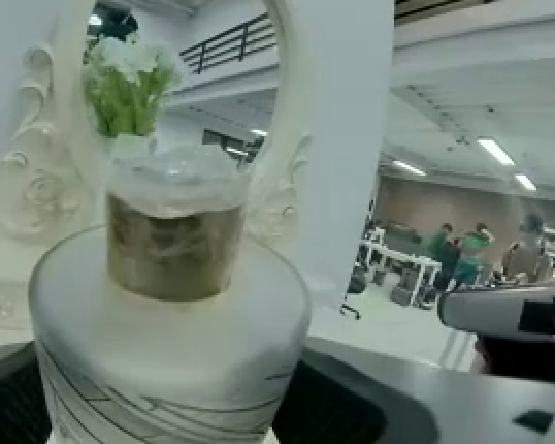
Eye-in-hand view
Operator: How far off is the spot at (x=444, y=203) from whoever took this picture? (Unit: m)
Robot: 6.11 m.
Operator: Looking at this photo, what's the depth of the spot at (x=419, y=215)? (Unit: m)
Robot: 5.98 m.
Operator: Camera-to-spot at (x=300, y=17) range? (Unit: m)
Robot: 0.65 m.
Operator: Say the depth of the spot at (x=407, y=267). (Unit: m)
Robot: 5.59 m.
